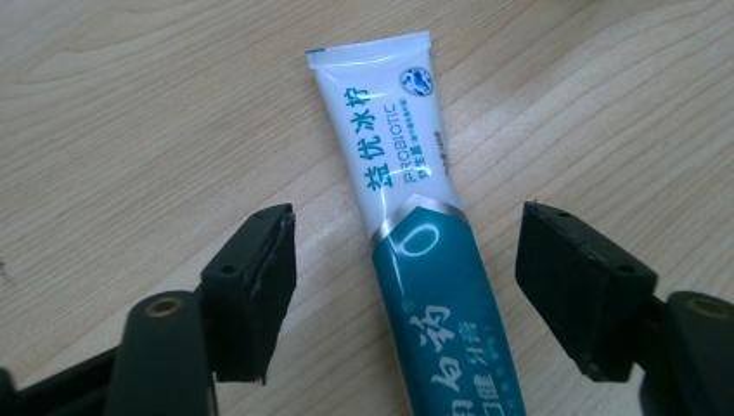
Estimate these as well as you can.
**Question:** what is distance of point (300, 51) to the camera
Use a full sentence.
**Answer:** The depth at point (300, 51) is 0.151 m.

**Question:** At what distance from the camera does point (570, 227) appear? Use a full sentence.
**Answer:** The camera sees point (570, 227) at a depth of 0.081 m.

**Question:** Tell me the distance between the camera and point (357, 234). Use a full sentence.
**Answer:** Point (357, 234) has a depth from the camera of 0.139 m.

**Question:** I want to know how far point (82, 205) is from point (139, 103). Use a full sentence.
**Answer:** A straight line from point (82, 205) to point (139, 103) would be 0.046 m long.

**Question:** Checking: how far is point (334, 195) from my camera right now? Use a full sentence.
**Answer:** In this image, the depth of point (334, 195) is roughly 0.142 m.

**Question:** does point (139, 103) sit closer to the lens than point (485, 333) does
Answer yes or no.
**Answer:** no

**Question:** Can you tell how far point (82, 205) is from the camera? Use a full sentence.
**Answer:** The distance from the camera to point (82, 205) comes out to 0.146 m.

